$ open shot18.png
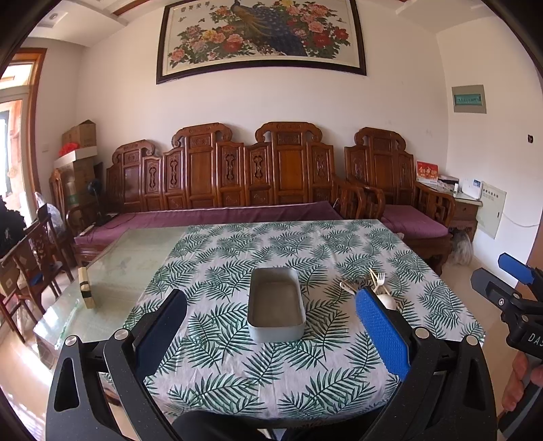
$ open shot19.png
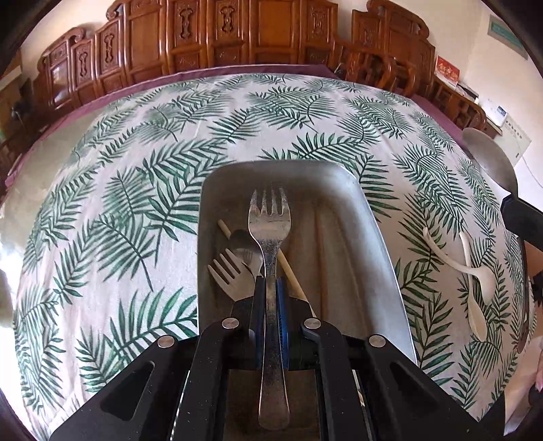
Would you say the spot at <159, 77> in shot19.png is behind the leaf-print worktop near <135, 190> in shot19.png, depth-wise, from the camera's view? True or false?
True
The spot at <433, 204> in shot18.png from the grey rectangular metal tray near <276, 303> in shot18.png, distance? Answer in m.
1.54
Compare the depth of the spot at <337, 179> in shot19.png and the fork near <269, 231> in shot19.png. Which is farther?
spot at <337, 179> in shot19.png
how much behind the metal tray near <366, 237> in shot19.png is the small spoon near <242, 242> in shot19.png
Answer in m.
0.03
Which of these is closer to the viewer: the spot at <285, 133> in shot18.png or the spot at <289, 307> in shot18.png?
spot at <289, 307> in shot18.png
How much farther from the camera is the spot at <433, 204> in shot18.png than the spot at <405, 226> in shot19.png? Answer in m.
1.08
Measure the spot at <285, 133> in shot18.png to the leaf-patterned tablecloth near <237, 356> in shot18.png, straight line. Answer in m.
1.52
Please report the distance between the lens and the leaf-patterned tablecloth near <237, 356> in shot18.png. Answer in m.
0.37
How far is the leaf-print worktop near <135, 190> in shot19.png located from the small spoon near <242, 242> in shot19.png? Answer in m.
0.15
